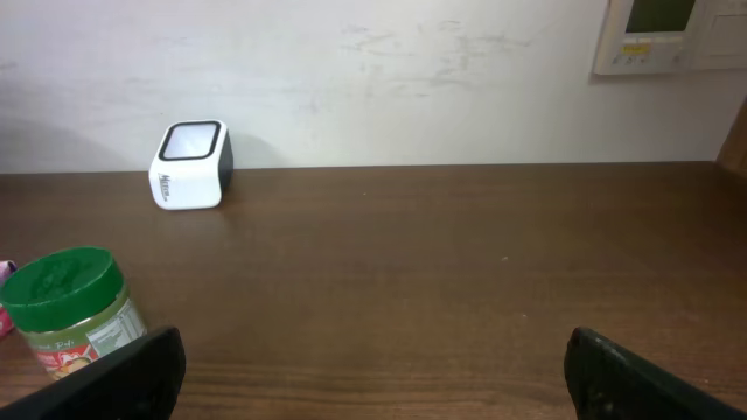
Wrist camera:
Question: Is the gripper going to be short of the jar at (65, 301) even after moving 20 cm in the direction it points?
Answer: Nope.

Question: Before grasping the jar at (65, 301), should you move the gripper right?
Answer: Nope.

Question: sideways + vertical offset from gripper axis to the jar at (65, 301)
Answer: Left 19.6 cm and down 8.3 cm.

